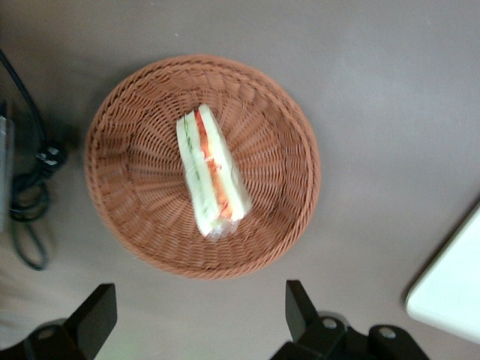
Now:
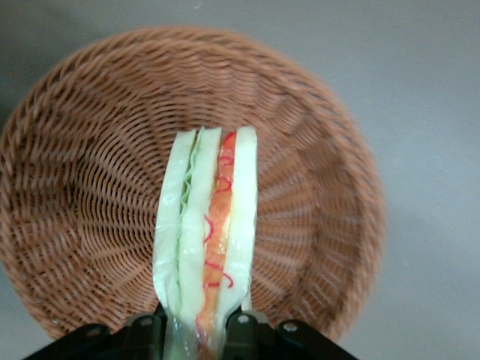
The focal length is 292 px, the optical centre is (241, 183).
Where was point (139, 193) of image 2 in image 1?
[169, 161]
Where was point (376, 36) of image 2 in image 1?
[293, 27]
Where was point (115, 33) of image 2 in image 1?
[130, 64]
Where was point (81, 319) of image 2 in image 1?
[153, 246]
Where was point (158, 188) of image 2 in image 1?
[180, 156]
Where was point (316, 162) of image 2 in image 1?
[272, 117]
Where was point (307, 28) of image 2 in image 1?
[248, 33]
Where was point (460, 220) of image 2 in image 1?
[377, 134]
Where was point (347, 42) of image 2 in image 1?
[276, 36]
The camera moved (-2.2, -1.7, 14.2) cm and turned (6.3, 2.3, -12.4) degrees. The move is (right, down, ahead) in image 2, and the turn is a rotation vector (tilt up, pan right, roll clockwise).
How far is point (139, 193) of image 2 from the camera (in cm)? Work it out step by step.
Match in image 1: (169, 161)
Lens distortion: small
Corrected for the turn = (169, 161) rotated by (-6.3, -2.3, 12.4) degrees = (160, 177)
Shift in x = 160 - 139 = 21 px
Pixels from centre = 160 - 241 = -81 px
Depth = (focal length * move right - pixels from centre * move ahead) / shift = (292 * (-2.2) - (-81) * 14.2) / 21 = (-642.4 - (-1150.2)) / 21 = 507.8 / 21 = 24.2 cm
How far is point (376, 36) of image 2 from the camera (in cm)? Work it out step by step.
Match in image 1: (293, 27)
Lens distortion: small
Corrected for the turn = (293, 27) rotated by (-6.3, -2.3, 12.4) degrees = (306, 79)
Shift in x = 306 - 376 = -70 px
Pixels from centre = 306 - 241 = 65 px
Depth = (focal length * move right - pixels from centre * move ahead) / shift = (292 * (-2.2) - 65 * 14.2) / (-70) = (-642.4 - 923) / (-70) = -1565.4 / (-70) = 22.4 cm
